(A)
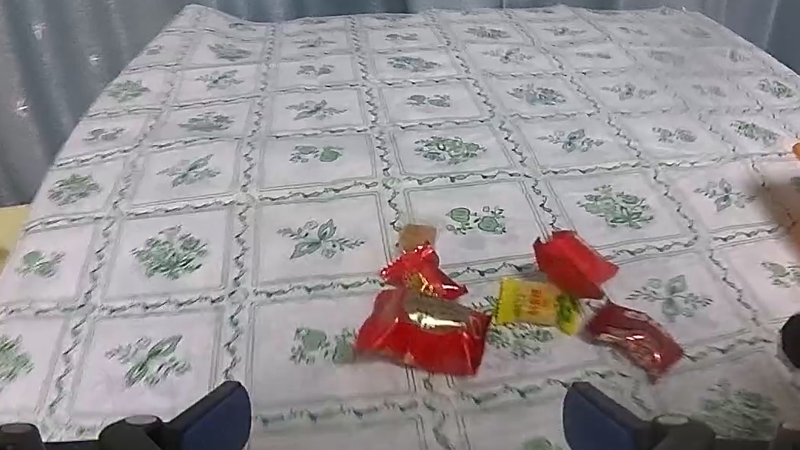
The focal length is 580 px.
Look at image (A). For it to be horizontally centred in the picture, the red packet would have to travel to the left.
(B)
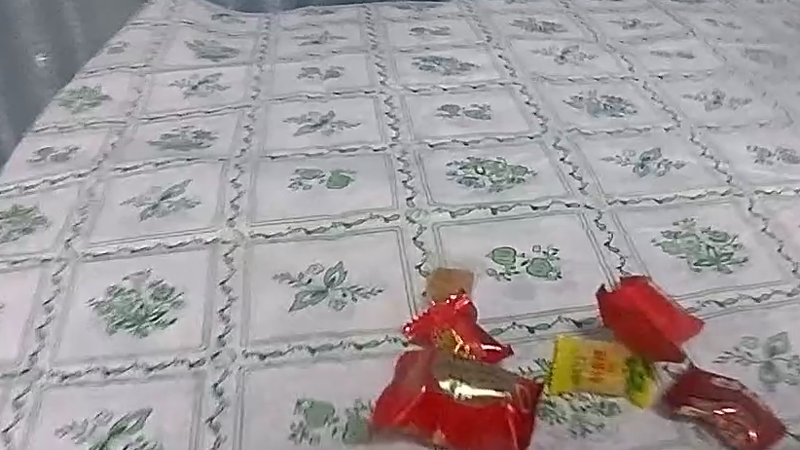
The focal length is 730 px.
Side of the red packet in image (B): right.
